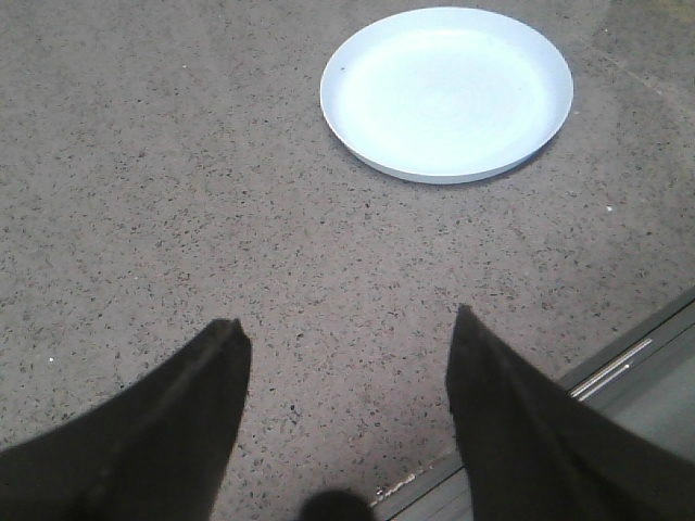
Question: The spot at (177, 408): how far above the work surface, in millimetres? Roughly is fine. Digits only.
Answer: 204

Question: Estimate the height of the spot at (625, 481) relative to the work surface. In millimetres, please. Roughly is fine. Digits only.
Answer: 215

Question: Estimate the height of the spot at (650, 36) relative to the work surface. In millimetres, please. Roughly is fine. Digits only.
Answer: 0

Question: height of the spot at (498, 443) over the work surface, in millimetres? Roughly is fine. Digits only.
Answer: 188

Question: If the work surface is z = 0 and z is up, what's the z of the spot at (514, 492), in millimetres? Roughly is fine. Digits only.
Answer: 191

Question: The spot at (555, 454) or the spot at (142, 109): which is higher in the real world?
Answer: spot at (555, 454)

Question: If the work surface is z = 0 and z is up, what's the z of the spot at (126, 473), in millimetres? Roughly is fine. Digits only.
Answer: 215

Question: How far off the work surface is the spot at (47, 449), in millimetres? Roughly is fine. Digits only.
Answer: 219

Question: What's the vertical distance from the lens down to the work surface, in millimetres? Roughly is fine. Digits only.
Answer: 287

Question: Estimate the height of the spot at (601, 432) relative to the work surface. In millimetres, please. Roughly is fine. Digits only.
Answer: 206

